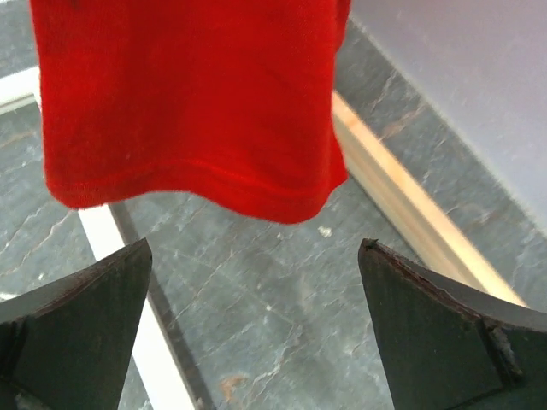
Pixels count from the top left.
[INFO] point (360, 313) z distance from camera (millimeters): 257
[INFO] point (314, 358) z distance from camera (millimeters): 243
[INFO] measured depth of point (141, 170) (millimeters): 133
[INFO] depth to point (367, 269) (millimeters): 140
